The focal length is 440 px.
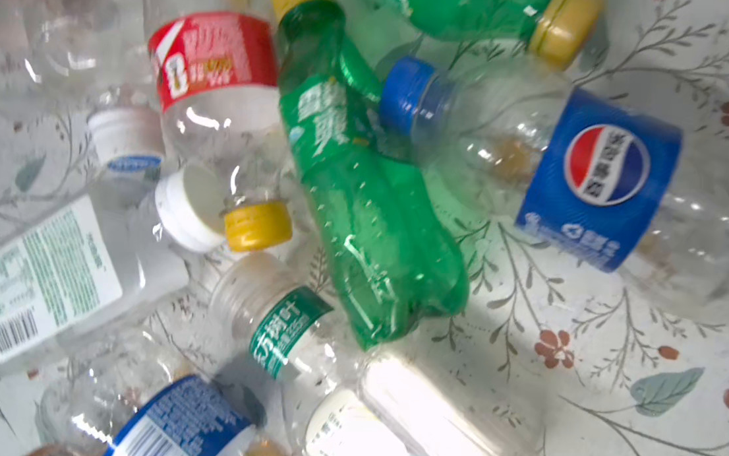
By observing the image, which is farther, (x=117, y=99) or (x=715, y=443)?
(x=117, y=99)

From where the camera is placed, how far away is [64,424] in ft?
0.73

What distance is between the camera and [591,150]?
0.14 meters

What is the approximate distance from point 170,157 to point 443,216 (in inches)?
6.65

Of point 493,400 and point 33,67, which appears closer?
point 493,400

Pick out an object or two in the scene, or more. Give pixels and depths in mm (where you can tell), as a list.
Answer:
- red-labelled bottle (211,63): 196 mm
- white barcode label (40,283): 258 mm
- crumpled green bottle (362,208): 167 mm
- clear Pepsi bottle (602,173)
- square clear bottle (402,454)

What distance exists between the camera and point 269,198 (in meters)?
0.21

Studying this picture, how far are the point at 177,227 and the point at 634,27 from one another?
0.23 meters

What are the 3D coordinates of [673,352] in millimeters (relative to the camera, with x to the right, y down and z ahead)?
(140, 53, 184)

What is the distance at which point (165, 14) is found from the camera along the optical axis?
0.20 m

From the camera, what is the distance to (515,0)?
16.9 cm

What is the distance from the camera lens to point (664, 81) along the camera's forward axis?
0.610 feet

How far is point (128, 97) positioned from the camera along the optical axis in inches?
9.53

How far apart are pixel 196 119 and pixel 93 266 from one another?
0.318ft

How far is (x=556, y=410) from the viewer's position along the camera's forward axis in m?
0.20

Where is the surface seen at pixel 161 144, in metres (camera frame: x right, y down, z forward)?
(-0.102, -0.040, 0.245)

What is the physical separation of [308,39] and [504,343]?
159mm

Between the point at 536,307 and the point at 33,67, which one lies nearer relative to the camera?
the point at 536,307
